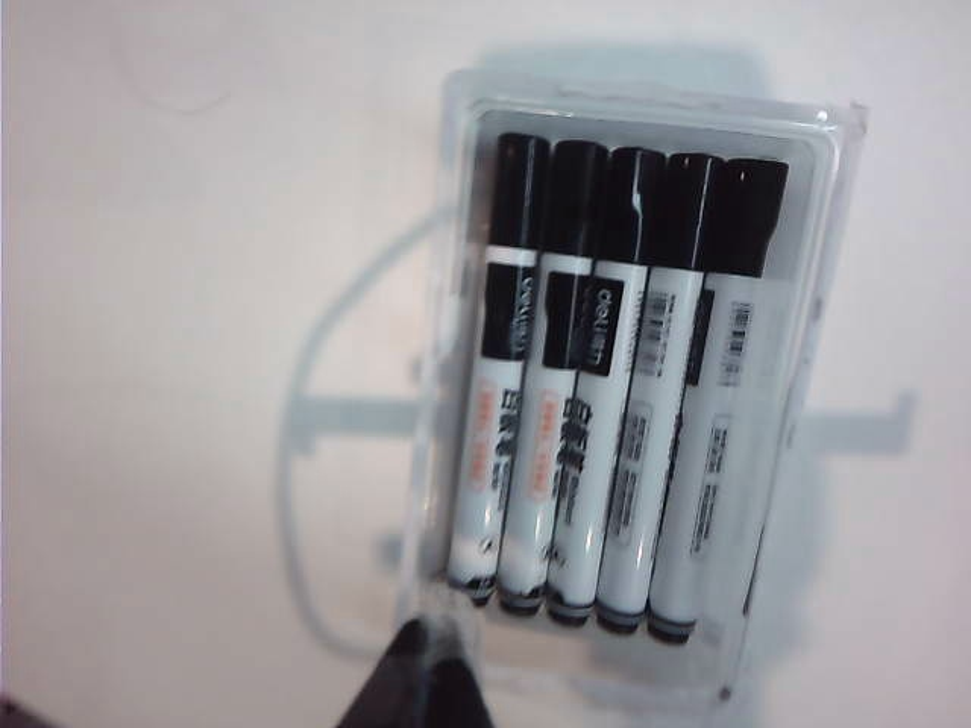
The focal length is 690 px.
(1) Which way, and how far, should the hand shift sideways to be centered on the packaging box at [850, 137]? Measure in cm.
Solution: For the packaging box at [850, 137]: 11 centimeters right.
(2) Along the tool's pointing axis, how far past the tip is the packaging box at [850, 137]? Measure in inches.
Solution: 6 inches along the approach axis.
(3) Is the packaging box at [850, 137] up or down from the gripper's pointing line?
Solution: You'd move up.
